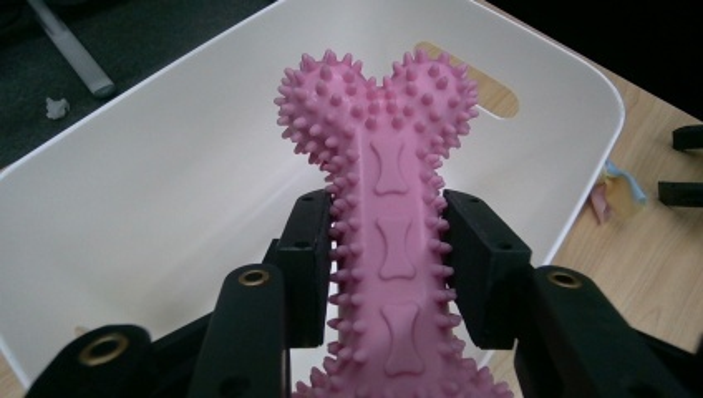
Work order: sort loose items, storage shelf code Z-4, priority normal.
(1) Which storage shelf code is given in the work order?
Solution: Z-4
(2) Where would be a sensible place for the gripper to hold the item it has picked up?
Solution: Around the middle of its shaft
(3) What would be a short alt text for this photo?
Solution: Gripper holding a pink spiky bone over a white bin
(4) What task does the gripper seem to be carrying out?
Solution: Moving a toy into or out of a bin
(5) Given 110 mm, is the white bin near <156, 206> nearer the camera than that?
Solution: No
